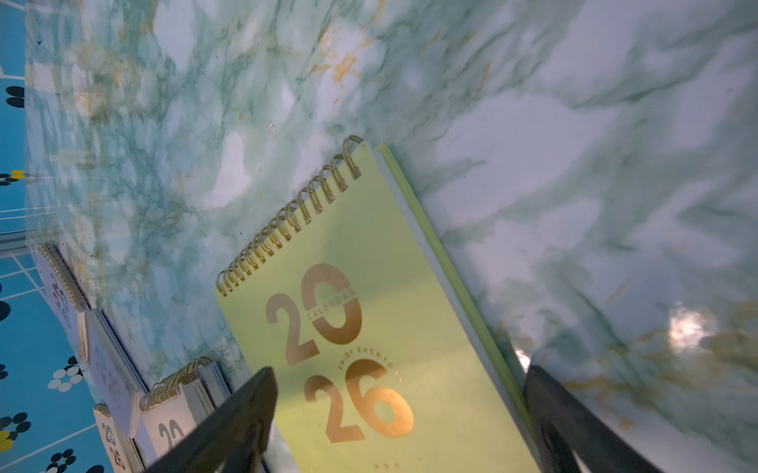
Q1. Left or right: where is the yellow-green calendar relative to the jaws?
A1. Left, judging by the image.

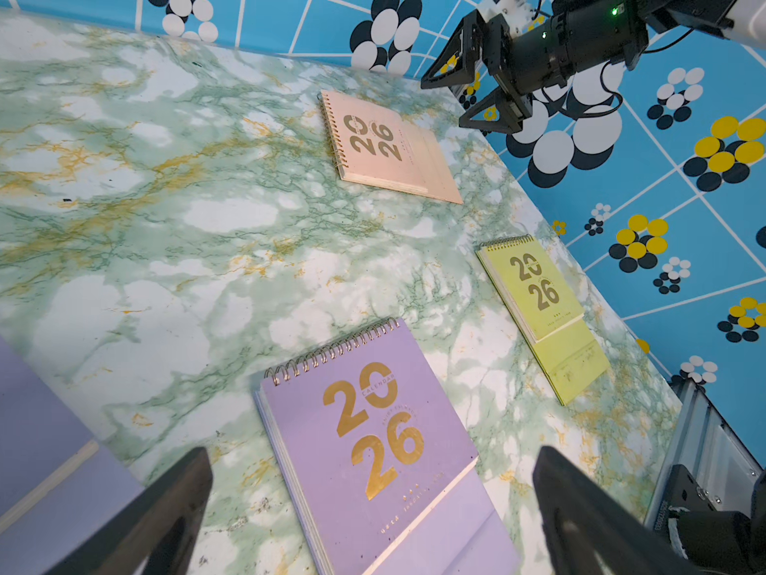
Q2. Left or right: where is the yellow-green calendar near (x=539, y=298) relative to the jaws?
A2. Right, judging by the image.

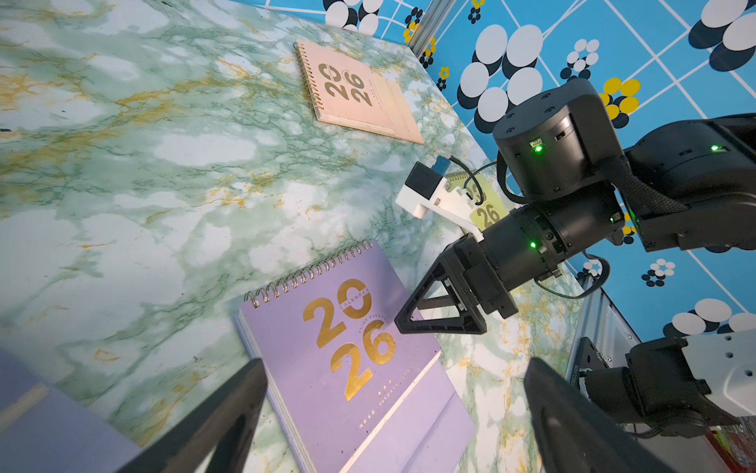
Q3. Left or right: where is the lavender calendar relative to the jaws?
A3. Left, judging by the image.

